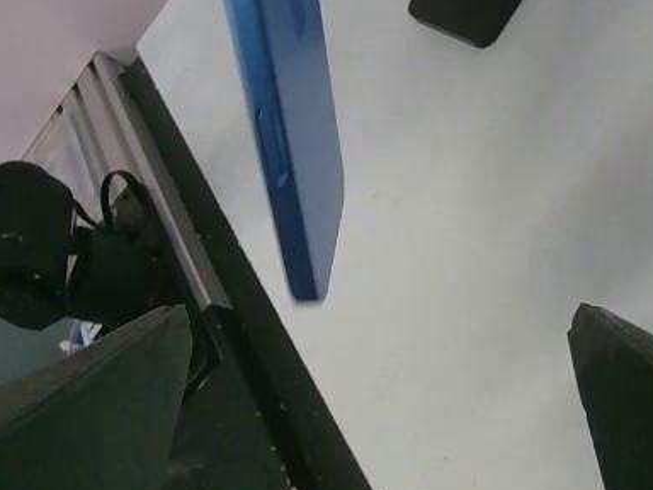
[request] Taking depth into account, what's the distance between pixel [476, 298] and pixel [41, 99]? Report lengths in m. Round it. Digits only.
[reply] 0.57
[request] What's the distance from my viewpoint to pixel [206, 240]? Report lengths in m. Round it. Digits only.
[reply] 0.49
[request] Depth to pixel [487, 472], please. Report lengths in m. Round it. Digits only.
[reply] 0.29
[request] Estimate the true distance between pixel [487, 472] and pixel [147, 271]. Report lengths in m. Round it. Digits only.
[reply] 0.28
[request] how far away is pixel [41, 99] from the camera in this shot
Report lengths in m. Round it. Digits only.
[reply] 0.72
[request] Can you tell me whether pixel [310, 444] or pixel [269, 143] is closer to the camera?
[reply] pixel [269, 143]
